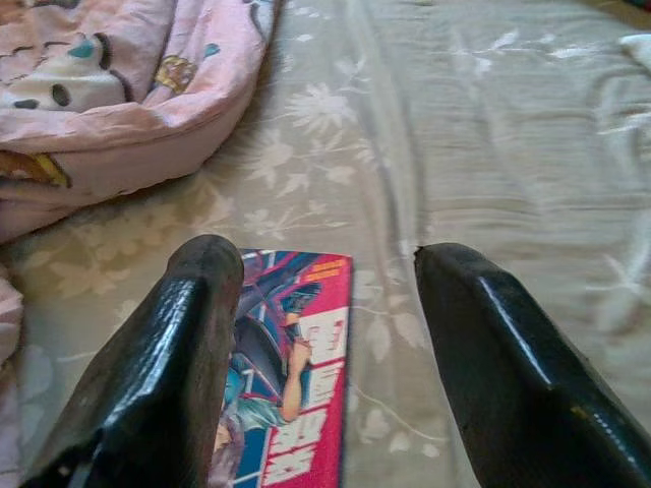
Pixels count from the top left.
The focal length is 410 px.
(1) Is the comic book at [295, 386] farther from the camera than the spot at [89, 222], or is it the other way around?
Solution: spot at [89, 222]
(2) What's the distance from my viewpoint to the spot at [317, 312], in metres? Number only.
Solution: 0.341
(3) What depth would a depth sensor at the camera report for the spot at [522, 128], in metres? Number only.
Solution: 0.488
